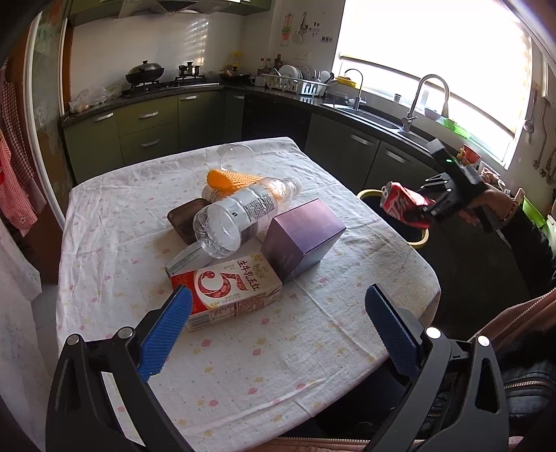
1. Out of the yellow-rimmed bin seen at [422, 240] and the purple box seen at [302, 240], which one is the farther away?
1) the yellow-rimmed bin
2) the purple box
1) the yellow-rimmed bin
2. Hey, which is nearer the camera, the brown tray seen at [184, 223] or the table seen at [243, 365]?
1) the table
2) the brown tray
1) the table
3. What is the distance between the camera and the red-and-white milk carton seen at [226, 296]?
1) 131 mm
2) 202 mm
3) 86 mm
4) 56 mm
2) 202 mm
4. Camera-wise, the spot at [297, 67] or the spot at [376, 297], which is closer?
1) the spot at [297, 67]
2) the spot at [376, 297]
2) the spot at [376, 297]
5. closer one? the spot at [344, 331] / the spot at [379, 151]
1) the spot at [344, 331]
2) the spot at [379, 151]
1) the spot at [344, 331]
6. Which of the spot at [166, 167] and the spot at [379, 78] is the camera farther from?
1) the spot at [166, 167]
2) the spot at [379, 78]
2) the spot at [379, 78]
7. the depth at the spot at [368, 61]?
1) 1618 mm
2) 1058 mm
2) 1058 mm
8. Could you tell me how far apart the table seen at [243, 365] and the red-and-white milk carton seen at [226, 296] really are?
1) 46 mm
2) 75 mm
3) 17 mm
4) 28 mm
2) 75 mm
